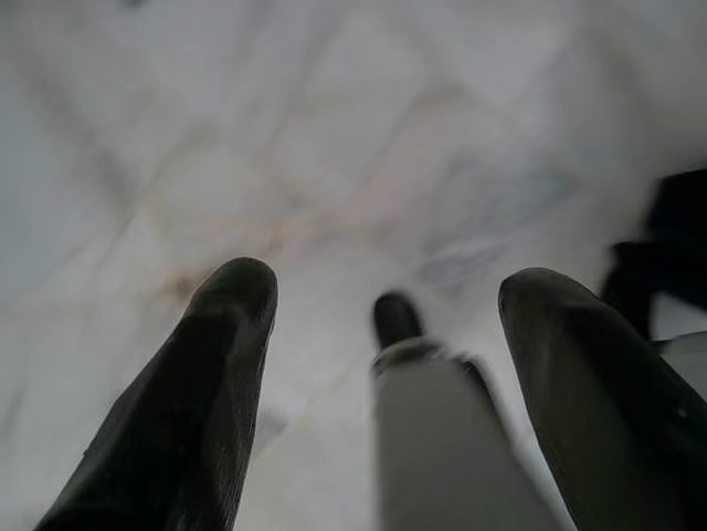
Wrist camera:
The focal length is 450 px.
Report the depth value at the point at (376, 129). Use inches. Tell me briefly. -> The point at (376, 129) is at a depth of 24.8 inches.
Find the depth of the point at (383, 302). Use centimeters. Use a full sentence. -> Relative to the camera, the point at (383, 302) sits at a depth of 64.2 centimeters.
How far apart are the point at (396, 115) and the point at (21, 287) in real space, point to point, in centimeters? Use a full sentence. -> The actual distance between the point at (396, 115) and the point at (21, 287) is close to 66.1 centimeters.
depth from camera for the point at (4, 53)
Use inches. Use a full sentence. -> The camera is separated from the point at (4, 53) by 33.6 inches.
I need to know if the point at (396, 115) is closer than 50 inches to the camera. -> yes
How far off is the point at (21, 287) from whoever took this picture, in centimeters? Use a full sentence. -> Seen from the camera, the point at (21, 287) lies at a depth of 73.1 centimeters.
